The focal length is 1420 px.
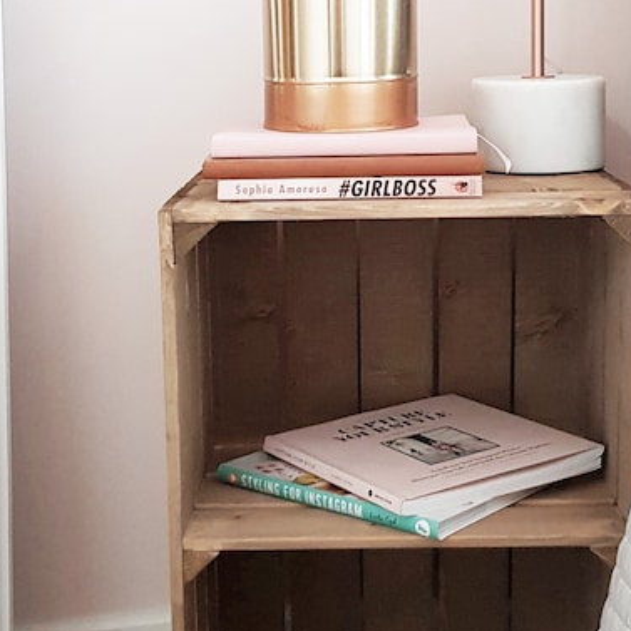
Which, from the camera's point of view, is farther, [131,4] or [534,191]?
[131,4]

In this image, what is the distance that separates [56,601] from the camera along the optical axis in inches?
65.5

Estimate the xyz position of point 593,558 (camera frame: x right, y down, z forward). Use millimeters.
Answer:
(294, 256, 1504)

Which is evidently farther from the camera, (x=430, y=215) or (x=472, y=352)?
(x=472, y=352)

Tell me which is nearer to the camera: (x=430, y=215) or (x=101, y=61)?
(x=430, y=215)

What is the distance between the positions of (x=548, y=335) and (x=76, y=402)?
0.53 m

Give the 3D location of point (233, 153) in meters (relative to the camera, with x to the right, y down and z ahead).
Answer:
(-0.07, -0.14, 1.23)

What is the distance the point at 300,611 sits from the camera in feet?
5.41

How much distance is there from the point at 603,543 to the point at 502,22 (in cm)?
60

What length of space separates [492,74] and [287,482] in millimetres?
529

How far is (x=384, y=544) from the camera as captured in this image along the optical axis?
127cm

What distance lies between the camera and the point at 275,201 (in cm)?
122

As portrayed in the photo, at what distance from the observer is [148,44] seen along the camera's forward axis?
5.06ft

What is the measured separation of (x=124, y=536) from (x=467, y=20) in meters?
0.70

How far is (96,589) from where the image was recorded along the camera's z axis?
5.47 feet

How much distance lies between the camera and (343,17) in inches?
49.6

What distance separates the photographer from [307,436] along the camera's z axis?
1.47 metres

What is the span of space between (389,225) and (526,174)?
0.77 feet

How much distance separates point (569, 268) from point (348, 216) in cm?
43

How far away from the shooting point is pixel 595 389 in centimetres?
149

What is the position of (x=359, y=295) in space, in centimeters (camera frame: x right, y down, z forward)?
(5, -2, 156)
